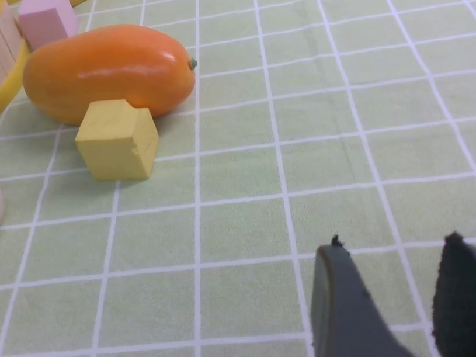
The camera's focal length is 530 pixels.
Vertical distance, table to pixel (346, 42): 0.0 centimeters
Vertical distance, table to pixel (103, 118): 3.6 centimeters
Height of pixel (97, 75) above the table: 4.6 centimeters
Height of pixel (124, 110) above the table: 3.6 centimeters
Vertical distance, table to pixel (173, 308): 0.0 centimeters
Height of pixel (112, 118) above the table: 3.6 centimeters
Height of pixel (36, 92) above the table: 3.3 centimeters
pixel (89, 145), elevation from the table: 3.2 centimeters
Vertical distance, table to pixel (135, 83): 4.0 centimeters
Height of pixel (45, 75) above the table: 4.3 centimeters
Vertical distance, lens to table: 22.2 centimeters
